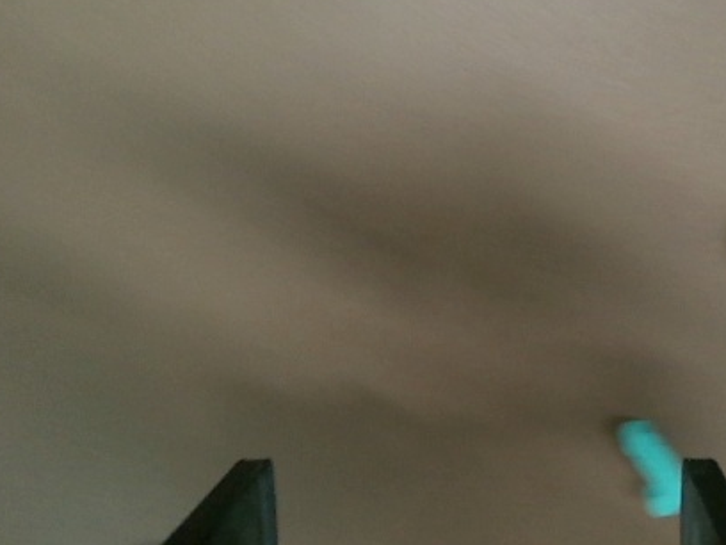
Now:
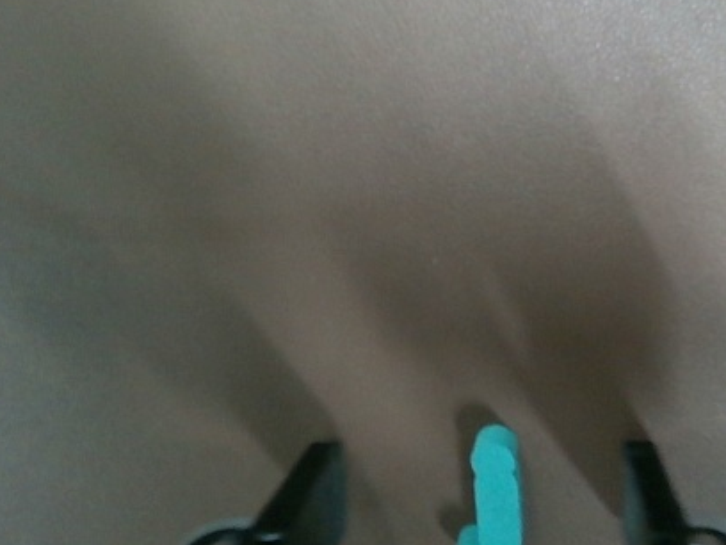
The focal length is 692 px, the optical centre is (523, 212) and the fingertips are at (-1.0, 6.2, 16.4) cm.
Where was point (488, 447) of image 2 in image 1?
[638, 437]
